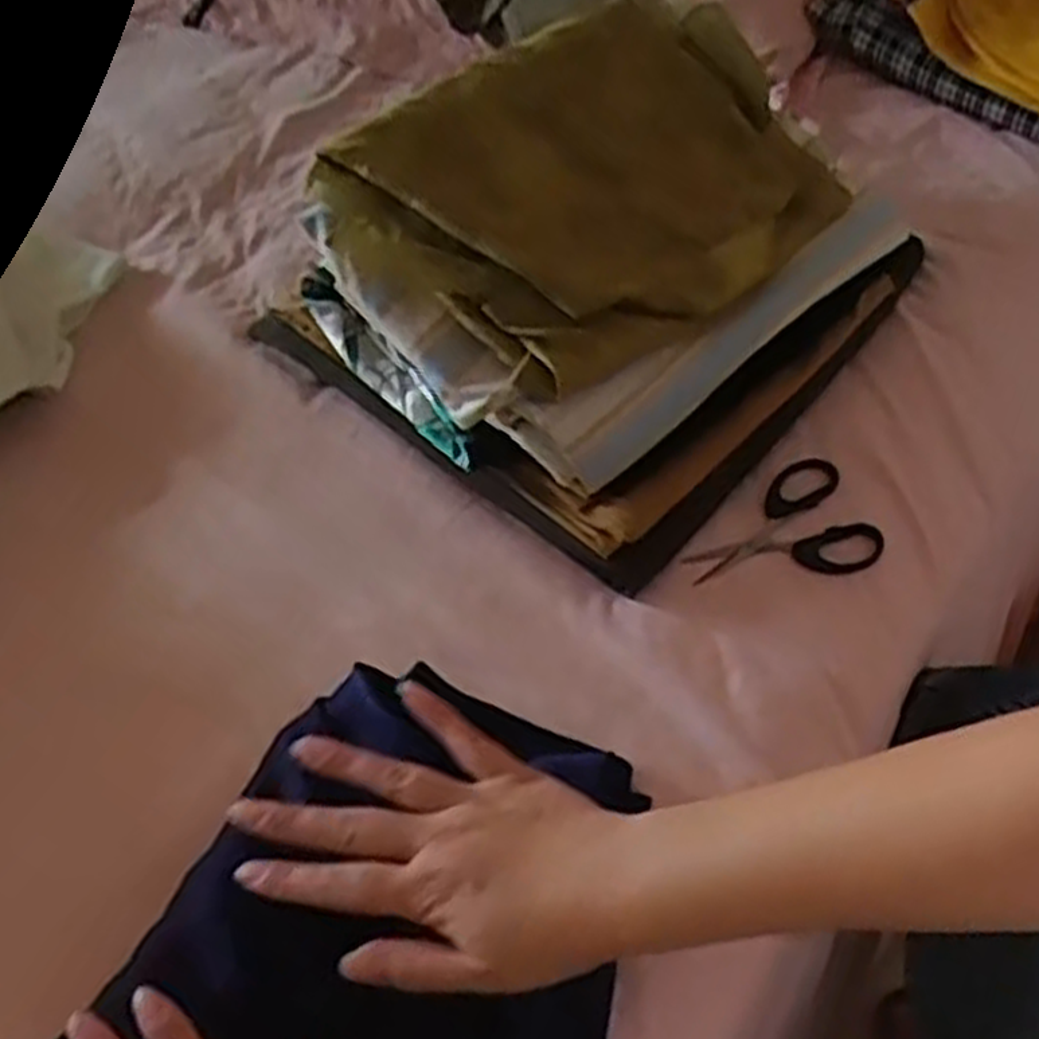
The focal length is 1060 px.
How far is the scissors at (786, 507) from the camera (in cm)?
57.9
